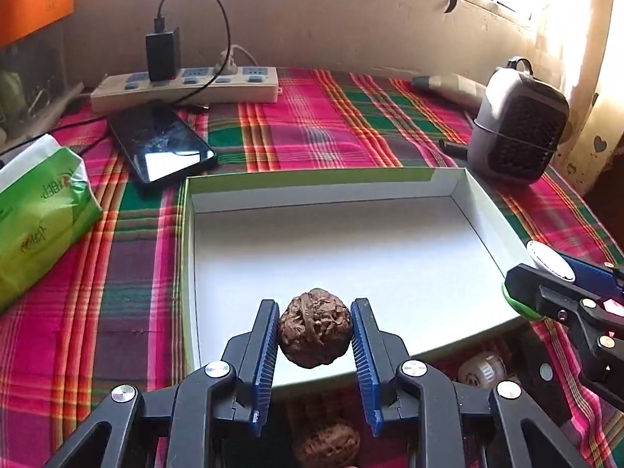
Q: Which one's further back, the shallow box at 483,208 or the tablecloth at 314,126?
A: The farther one is the tablecloth.
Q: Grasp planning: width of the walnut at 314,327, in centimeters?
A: My estimate is 2.7 cm.
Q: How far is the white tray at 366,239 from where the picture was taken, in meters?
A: I'd say 0.233 m.
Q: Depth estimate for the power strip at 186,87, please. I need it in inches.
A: About 13.2 in.
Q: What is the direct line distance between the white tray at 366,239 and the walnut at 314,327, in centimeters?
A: approx 14.1 cm
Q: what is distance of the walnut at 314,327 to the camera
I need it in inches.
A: I'd estimate 3.9 in.
